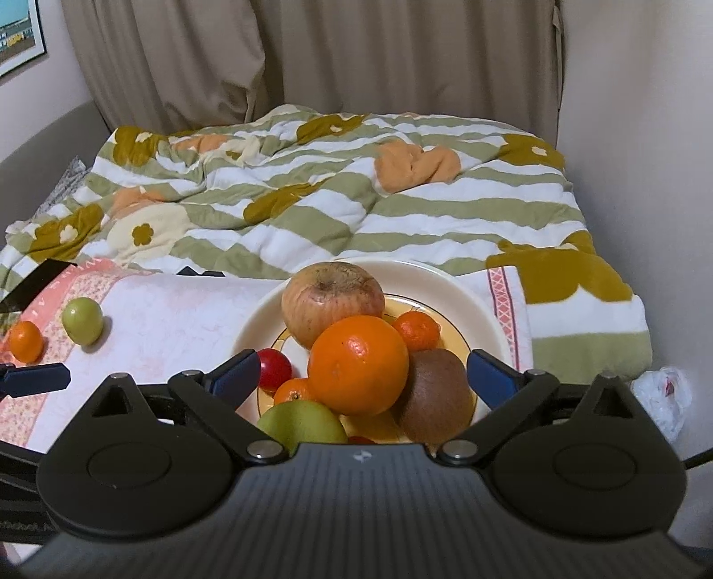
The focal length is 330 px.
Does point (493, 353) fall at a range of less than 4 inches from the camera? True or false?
False.
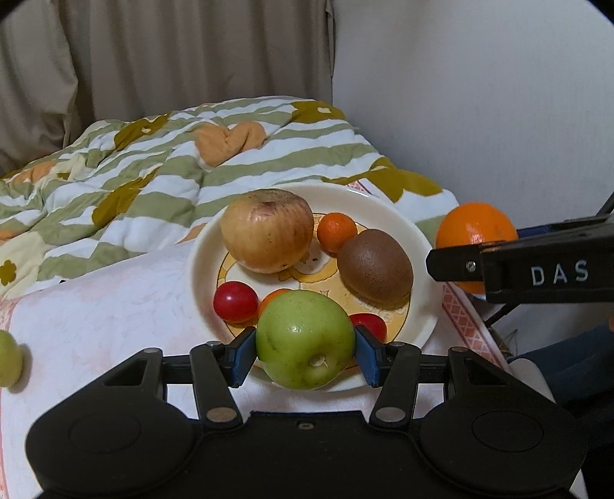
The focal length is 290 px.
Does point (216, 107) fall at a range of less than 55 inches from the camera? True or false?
True.
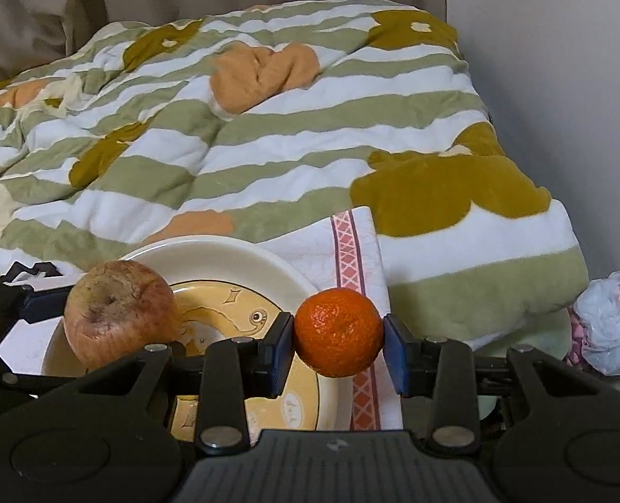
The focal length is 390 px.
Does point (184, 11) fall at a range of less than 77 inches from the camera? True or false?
True.
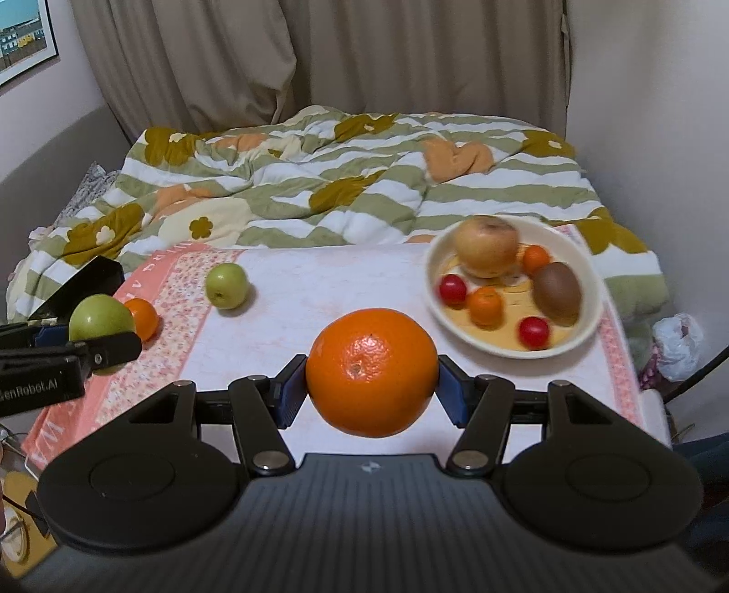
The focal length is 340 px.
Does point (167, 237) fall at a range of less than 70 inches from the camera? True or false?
True.
